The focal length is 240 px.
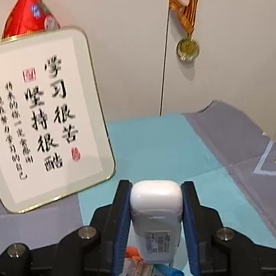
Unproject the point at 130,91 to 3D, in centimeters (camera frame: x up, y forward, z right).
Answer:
(13.0, 65.7, -2.4)

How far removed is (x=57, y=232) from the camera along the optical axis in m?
0.296

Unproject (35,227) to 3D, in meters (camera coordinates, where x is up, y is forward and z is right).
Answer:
(-0.127, 0.299, -0.148)

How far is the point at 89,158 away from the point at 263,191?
11.36 inches

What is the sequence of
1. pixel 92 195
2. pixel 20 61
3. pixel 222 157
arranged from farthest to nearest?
pixel 222 157 → pixel 92 195 → pixel 20 61

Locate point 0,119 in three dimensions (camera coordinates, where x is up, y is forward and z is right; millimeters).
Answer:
(23, 283, -187)

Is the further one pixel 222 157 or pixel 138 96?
pixel 138 96

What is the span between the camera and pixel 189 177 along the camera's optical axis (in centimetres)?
38.1

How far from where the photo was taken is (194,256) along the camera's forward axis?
7.6 centimetres

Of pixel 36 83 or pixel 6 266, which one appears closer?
pixel 6 266

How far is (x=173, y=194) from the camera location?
105 mm

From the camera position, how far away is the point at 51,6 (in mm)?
470

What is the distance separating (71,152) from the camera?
1.108 feet

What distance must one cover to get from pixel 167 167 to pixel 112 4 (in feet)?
1.306

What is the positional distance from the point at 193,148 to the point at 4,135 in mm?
325

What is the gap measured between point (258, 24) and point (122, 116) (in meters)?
0.497

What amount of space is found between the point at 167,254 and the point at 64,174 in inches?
9.43

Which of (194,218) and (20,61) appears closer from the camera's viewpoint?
(194,218)

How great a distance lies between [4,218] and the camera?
11.92 inches

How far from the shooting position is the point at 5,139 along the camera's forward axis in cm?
29.0

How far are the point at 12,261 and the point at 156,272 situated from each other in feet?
0.408

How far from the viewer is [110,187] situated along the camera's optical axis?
0.363m

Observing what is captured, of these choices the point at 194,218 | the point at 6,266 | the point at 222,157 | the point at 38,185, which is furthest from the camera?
the point at 222,157
